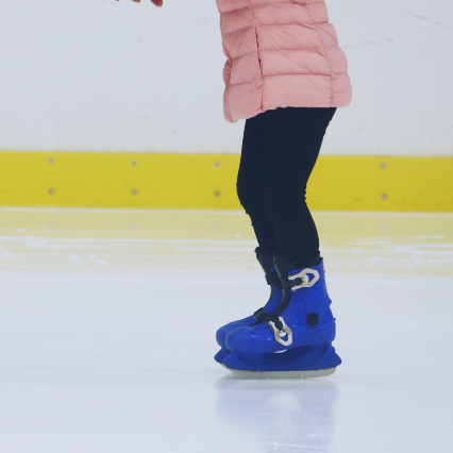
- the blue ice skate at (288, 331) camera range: 230.1 cm
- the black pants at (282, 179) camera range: 232.9 cm
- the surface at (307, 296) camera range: 233.5 cm
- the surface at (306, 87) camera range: 229.1 cm
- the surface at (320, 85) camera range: 230.0 cm
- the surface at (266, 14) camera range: 234.0 cm
